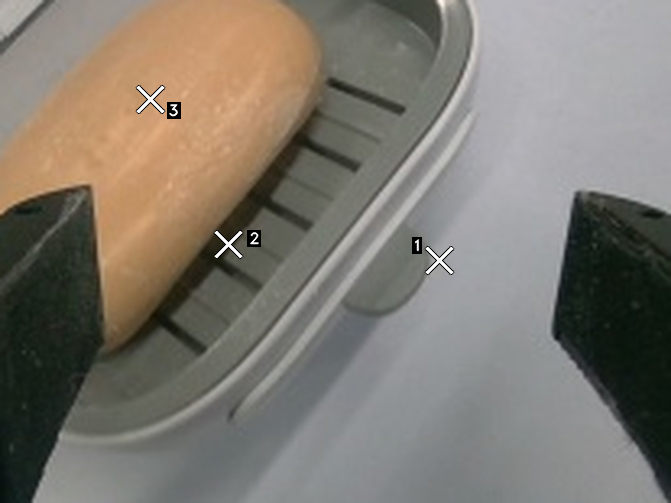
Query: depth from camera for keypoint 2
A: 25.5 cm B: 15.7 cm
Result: B
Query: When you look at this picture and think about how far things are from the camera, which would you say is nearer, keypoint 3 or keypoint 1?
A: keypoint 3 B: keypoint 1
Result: A
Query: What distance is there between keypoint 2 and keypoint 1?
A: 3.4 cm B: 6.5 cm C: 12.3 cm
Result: B
